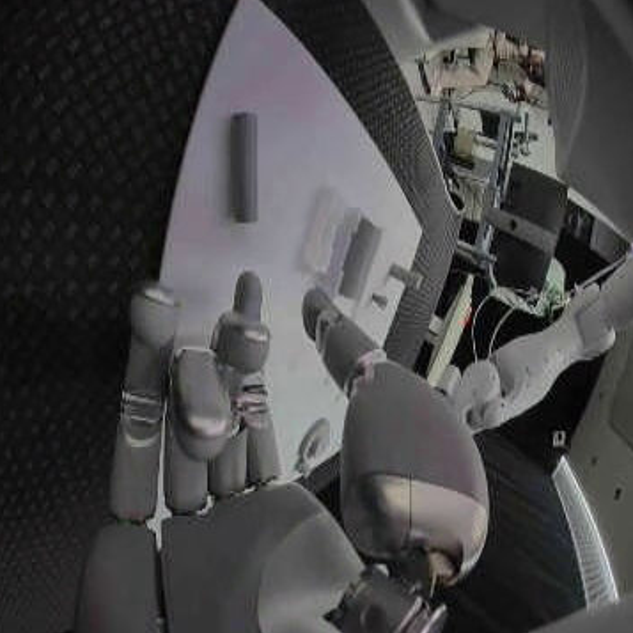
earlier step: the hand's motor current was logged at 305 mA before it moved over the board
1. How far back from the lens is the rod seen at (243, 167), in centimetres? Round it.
approx. 12 centimetres
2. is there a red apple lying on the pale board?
no, there's no apple on the board.
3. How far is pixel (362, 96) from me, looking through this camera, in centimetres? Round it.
approx. 19 centimetres
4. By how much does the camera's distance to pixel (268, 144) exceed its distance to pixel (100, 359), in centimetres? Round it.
approx. 4 centimetres
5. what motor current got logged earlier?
305 mA
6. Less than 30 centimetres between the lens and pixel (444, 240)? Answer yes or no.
no
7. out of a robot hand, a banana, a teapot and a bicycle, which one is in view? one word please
hand
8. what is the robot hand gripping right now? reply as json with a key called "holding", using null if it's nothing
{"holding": null}
